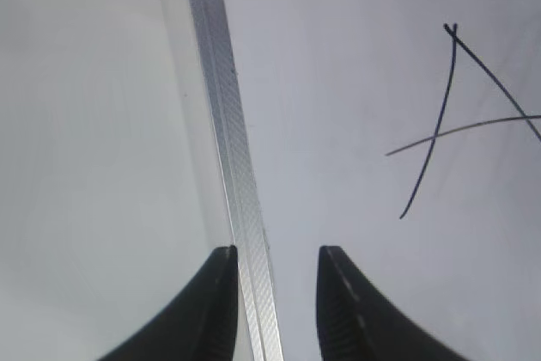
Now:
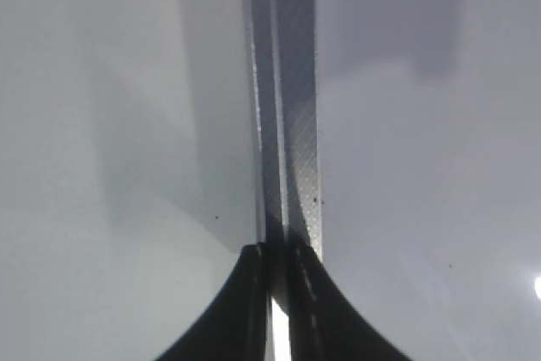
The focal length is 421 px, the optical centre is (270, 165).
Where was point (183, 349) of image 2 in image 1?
on the gripper
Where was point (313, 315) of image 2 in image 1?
on the gripper
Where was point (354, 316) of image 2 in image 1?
on the gripper
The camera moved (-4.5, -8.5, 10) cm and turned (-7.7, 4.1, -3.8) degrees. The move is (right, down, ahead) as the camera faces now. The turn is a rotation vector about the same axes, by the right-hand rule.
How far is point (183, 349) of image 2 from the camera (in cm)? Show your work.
Same point in image 1: it moves with the camera, so can't triangulate
Estimated depth ≈ 7.0 cm
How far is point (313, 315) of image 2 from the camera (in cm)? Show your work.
Same point in image 1: it moves with the camera, so can't triangulate
Estimated depth ≈ 8.2 cm
